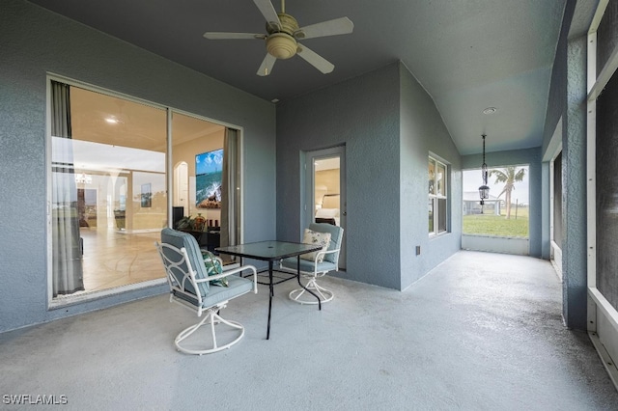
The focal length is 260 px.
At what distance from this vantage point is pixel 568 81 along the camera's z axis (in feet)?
7.57

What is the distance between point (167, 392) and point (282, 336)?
916 mm

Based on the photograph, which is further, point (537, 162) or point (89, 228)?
point (537, 162)

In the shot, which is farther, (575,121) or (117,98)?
(117,98)

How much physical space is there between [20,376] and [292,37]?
2.97 metres

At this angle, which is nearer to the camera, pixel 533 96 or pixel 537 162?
pixel 533 96

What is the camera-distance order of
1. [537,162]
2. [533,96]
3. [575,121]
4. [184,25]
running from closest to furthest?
1. [575,121]
2. [184,25]
3. [533,96]
4. [537,162]

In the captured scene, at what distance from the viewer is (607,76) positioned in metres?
1.86

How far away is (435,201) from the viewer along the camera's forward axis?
5.19 metres

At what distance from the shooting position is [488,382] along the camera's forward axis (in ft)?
5.43

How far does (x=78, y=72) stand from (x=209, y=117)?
148 centimetres

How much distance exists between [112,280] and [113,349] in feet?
4.69

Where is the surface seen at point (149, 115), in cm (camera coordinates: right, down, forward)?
(-214, -121, 352)

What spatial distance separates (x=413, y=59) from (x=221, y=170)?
3.33 meters

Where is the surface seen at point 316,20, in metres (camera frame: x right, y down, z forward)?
(0.07, -1.87, 2.66)

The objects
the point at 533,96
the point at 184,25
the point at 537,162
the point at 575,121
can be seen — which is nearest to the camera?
the point at 575,121

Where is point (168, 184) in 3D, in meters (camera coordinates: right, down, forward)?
(-1.89, -0.28, 3.54)

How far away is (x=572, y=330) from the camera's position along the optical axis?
2.32 meters

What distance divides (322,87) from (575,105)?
3.04 m

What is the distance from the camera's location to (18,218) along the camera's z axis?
2.41m

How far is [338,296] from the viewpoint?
10.6ft

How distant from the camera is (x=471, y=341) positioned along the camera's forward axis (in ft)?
7.14

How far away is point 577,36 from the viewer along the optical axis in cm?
224
